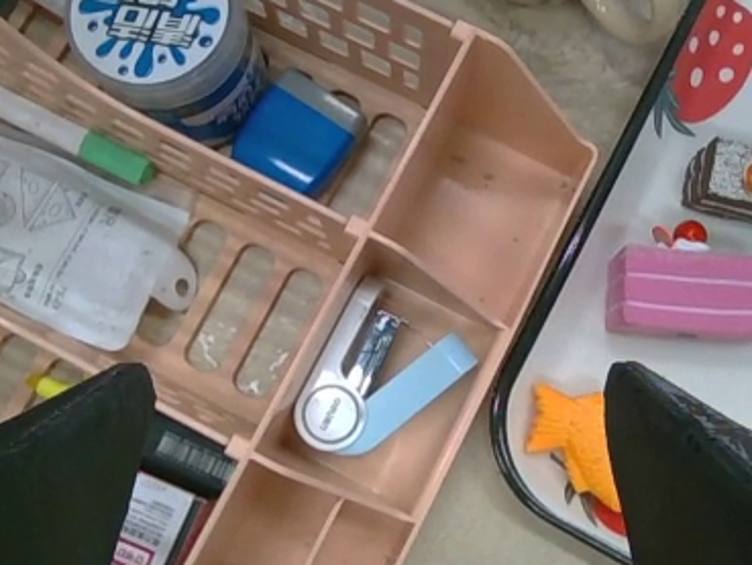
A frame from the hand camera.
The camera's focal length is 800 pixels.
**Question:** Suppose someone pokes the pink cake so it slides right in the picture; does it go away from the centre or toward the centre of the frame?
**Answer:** Away from the centre

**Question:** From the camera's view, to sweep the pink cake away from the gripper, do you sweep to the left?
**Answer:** No

